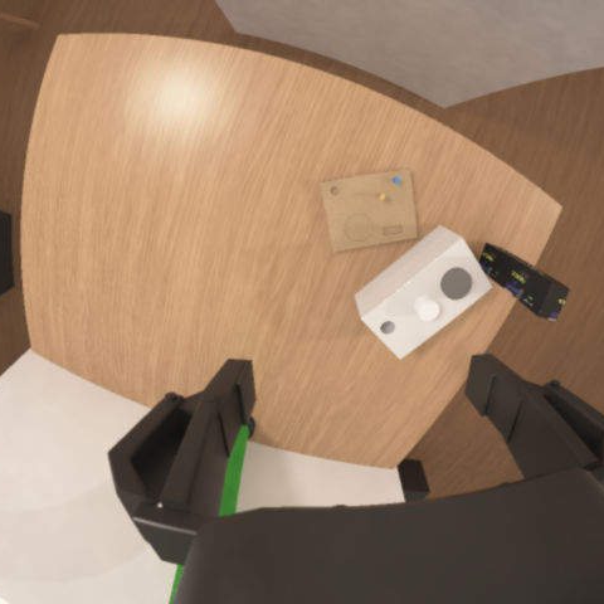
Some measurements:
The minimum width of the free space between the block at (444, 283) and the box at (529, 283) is 0.5 in.
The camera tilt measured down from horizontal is 65°.
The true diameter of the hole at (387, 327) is 0.8 in.
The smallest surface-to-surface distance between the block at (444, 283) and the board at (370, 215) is 0.5 in.
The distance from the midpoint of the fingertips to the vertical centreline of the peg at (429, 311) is 5.9 in.
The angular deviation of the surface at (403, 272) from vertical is 0°.
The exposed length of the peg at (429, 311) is 0.8 in.
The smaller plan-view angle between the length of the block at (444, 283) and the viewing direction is 42°.
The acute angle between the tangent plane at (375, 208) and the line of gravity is 90°.
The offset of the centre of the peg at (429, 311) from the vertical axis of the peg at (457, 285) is 2.0 in.
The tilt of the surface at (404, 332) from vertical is 90°.
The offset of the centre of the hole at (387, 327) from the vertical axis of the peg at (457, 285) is 4.4 in.
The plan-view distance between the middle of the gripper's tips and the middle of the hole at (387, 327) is 5.5 in.
